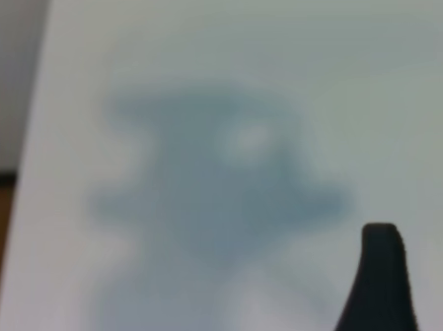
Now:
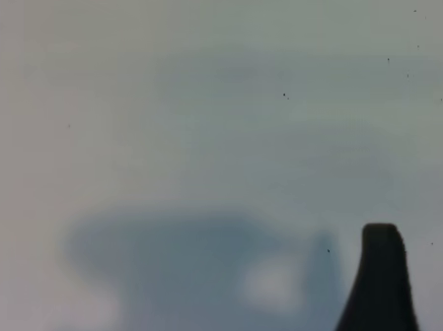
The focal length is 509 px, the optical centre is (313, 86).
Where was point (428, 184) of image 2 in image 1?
out of view
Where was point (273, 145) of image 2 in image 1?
out of view
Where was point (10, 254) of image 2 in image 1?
out of view
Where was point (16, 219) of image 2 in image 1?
out of view
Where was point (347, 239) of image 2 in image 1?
out of view
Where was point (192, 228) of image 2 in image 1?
out of view
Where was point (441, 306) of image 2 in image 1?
out of view
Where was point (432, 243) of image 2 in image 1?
out of view
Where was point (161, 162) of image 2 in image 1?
out of view
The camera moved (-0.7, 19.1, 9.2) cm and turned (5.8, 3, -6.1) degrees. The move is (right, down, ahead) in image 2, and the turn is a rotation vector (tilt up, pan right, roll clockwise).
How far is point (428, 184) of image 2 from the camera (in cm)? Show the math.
Same point in image 1: out of view, so can't triangulate
Depth by eye ≈ 25.1 cm
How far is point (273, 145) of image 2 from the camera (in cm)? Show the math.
Same point in image 1: out of view, so can't triangulate
Depth by eye ≈ 26.2 cm
